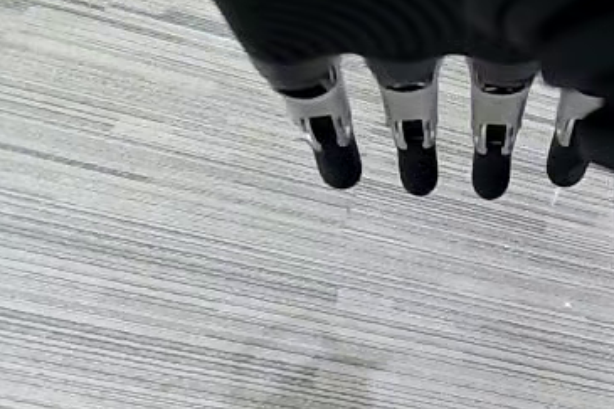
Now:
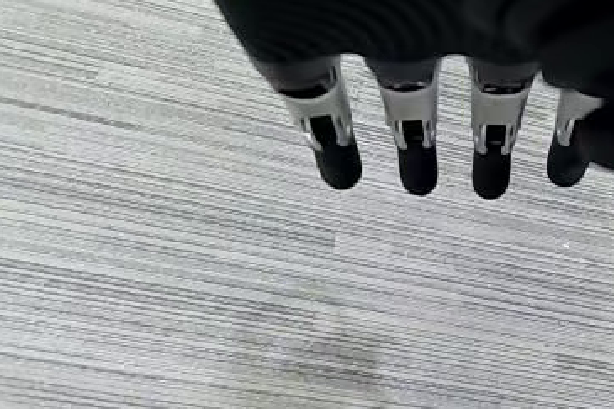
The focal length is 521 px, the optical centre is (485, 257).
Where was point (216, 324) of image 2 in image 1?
[215, 380]
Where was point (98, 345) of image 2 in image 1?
[95, 401]
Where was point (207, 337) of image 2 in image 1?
[206, 394]
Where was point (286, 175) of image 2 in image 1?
[293, 229]
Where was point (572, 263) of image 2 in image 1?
[574, 322]
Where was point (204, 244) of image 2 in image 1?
[209, 298]
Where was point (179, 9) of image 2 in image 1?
[195, 64]
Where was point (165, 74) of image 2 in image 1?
[179, 128]
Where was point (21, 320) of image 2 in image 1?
[20, 373]
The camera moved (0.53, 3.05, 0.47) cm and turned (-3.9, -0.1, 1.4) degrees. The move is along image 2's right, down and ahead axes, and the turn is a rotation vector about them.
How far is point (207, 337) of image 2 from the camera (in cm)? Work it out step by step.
Same point in image 1: (206, 394)
Lens distortion: small
With the camera's turn undone = (206, 394) rotated by (3.9, 0.1, -1.4) degrees = (214, 363)
Parallax in y = 363 - 337 = 26 px
Pixels from centre = 363 - 257 = 106 px
Depth = (focal length * move down - pixels from centre * move ahead) / parallax = (521 * 3.05 - 106 * 0.47) / 26 = (1589.05 - 49.82) / 26 = 1539.23 / 26 = 59.2 cm
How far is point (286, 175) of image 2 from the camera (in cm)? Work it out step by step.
Same point in image 1: (293, 229)
Lens distortion: small
With the camera's turn undone = (293, 229) rotated by (3.9, 0.1, -1.4) degrees = (292, 198)
Parallax in y = 198 - 175 = 23 px
Pixels from centre = 198 - 257 = -59 px
Depth = (focal length * move down - pixels from centre * move ahead) / parallax = (521 * 3.05 - (-59) * 0.47) / 23 = (1589.05 - (-27.73)) / 23 = 1616.78 / 23 = 70.3 cm
